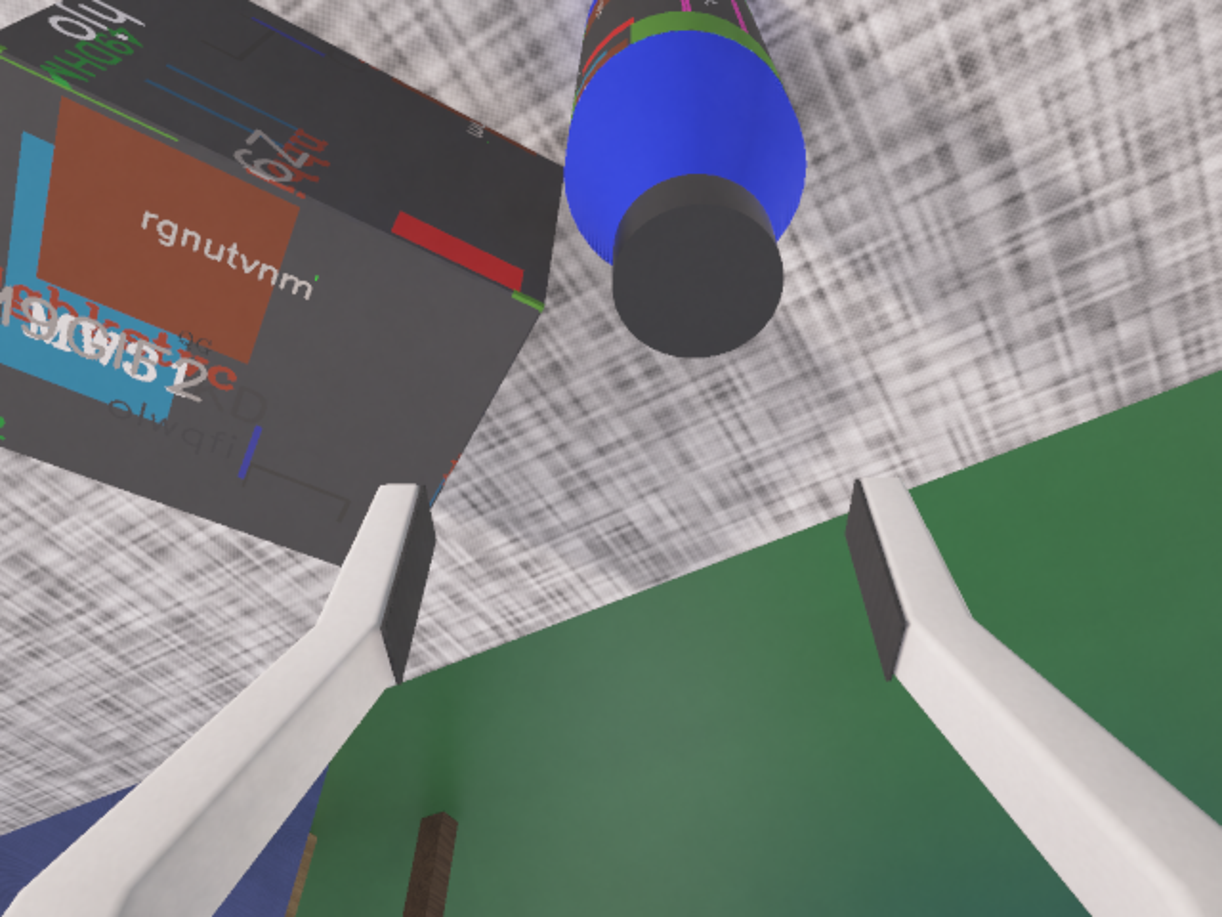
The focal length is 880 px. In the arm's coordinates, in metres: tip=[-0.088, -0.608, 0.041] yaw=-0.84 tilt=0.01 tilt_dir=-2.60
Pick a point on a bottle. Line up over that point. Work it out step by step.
Bottle: at (682, 159)
Going straight down, the gripper lands at: (636, 305)
Error right in the picture ≈ 0.009 m
Error up in the picture ≈ 0.019 m
Picture right, in the arm's axes = (cos(yaw), sin(yaw)) = (cos(-0.84), sin(-0.84)) = (0.667, -0.745)
Picture up, in the arm's axes = (-sin(yaw), cos(yaw)) = (0.745, 0.667)
Move = error right × picture right + error up × picture up = 0.009 × (0.667, -0.745) + 0.019 × (0.745, 0.667) = (0.020, 0.006) m
Target = tip + move = (-0.088, -0.608) + (0.020, 0.006) = (-0.068, -0.602) m
Length of the move = √(0.020² + 0.006²) = 0.021 m
Lined up already (within 0.02 m)? 0.021 ≥ 0.02, so no
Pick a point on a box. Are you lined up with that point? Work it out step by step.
Box: at (251, 266)
Going straight down, the gripper lands at: (636, 305)
Error right in the picture ≈ -0.096 m
Error up in the picture ≈ -0.022 m (measured in the arm's xy plane; from this camera angle, the point appears above the landing spot)
Picture right, in the arm's axes = (cos(yaw), sin(yaw)) = (cos(-0.84), sin(-0.84)) = (0.667, -0.745)
Picture up, in the arm's axes = (-sin(yaw), cos(yaw)) = (0.745, 0.667)
Move = error right × picture right + error up × picture up = -0.096 × (0.667, -0.745) + (-0.022) × (0.745, 0.667) = (-0.080, 0.057) m
Target = tip + move = (-0.088, -0.608) + (-0.080, 0.057) = (-0.168, -0.551) m
Length of the move = √((-0.080)² + 0.057²) = 0.098 m
Lined up (within 0.02 m)? 0.098 ≥ 0.02, so no
